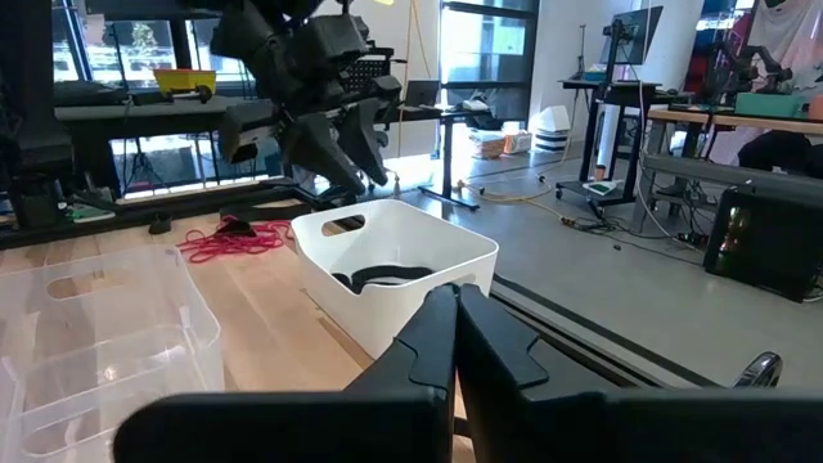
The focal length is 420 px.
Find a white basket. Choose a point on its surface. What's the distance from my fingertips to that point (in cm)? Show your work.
Where the fingertips would meet: at (460, 306), depth: about 10.9 cm
White basket: at (404, 238), depth: about 51.5 cm
Forward = object depth - fingertip depth = 51.5 - 10.9 = 40.6 cm
Right of the fingertips: about -2.9 cm
Down from the fingertips: about -1.4 cm
Total distance = sqrt(forward^2 + right^2 + down^2) = sqrt(40.6^2 + (-2.9)^2 + (-1.4)^2) = 40.7 cm
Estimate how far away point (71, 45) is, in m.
2.588
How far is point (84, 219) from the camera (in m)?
0.617
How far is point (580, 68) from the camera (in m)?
5.886
